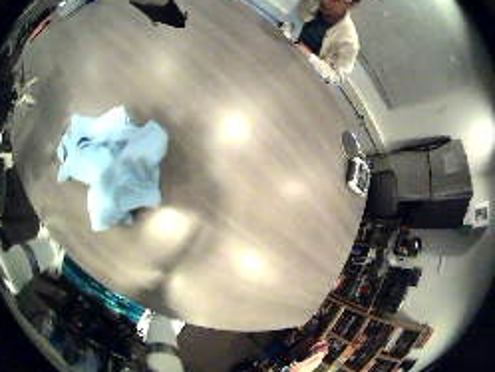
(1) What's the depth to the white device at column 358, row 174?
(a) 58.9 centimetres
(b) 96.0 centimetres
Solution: a
